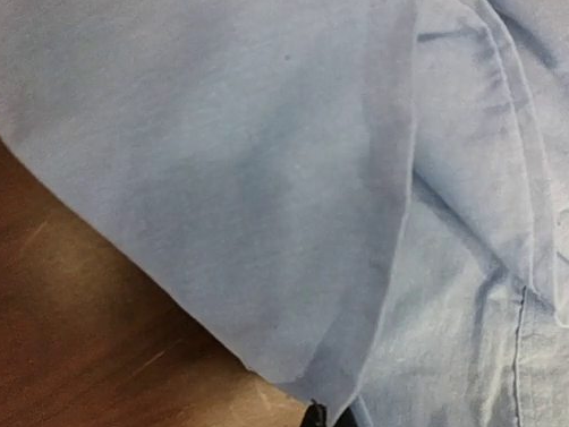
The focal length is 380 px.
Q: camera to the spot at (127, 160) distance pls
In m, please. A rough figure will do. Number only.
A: 0.10
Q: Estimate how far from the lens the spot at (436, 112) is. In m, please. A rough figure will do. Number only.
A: 0.10
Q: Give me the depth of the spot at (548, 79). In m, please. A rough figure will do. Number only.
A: 0.10
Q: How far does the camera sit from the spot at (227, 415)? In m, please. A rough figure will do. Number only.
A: 0.12
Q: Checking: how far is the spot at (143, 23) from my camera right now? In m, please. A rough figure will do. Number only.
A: 0.10
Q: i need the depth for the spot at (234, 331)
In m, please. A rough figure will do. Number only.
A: 0.11
